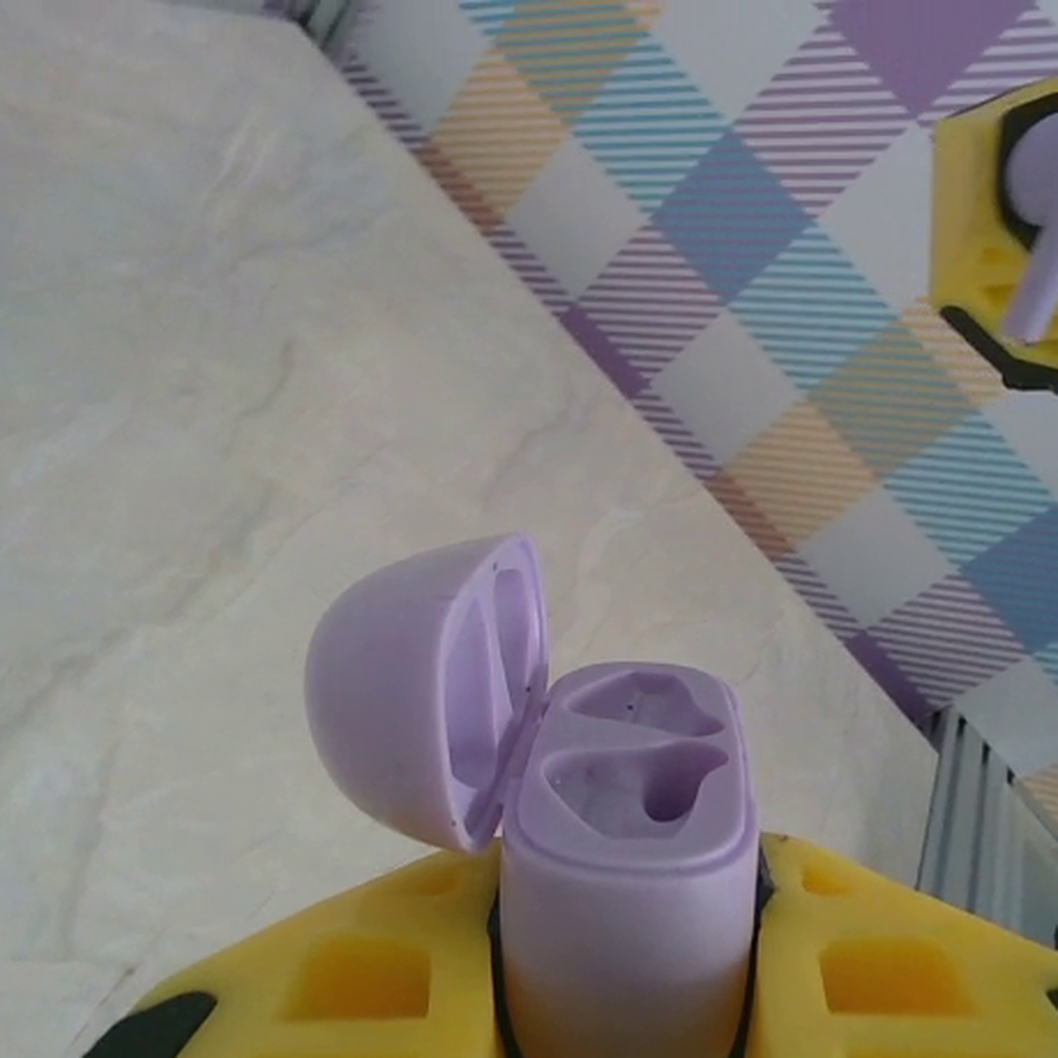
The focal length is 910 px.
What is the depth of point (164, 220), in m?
0.439
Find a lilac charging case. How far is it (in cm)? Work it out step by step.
Location: (611, 773)
Endpoints: (412, 559), (734, 1029)
Size in the image = √((734 − 412)² + (1029 − 559)²) = 570 px
Real size ≈ 4.6 cm
Depth = focal length × real size / size in the image = 910 × 4.6 / 570 = 7.3 cm
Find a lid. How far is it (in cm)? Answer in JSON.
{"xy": [427, 658], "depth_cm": 6.7}
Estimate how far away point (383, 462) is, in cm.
44.4
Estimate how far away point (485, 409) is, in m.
0.527
